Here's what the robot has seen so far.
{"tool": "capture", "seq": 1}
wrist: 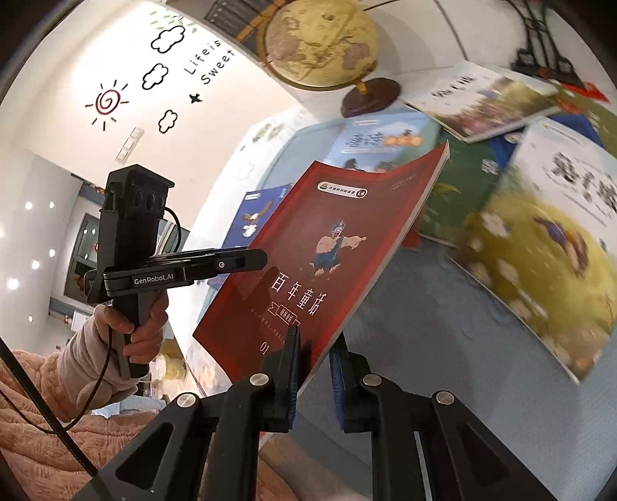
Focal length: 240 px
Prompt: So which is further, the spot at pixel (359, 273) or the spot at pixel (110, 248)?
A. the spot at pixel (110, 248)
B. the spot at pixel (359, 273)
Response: A

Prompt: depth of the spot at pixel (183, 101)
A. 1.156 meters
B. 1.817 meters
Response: A

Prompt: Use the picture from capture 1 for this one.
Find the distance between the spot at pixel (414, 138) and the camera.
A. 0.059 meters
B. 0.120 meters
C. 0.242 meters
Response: C

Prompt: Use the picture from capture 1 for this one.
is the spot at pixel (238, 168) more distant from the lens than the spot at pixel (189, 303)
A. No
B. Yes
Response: B

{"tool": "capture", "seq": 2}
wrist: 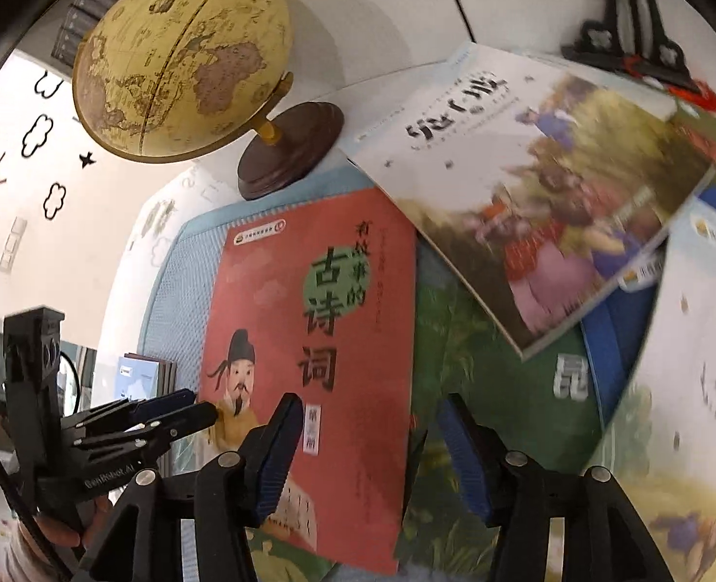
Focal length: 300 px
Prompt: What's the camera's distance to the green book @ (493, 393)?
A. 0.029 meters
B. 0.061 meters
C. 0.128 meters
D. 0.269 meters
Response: C

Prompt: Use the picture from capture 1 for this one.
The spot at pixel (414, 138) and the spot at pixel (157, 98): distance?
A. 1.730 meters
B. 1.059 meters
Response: A

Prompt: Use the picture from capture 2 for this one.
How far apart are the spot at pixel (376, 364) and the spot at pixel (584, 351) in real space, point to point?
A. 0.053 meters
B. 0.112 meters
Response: B

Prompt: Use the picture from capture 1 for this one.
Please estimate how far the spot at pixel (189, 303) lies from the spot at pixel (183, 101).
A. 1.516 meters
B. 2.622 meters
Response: A

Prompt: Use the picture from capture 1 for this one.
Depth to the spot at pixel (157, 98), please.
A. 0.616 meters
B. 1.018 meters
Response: B

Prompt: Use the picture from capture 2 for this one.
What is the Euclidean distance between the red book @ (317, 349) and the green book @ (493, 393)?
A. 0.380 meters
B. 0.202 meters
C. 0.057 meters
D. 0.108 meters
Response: D

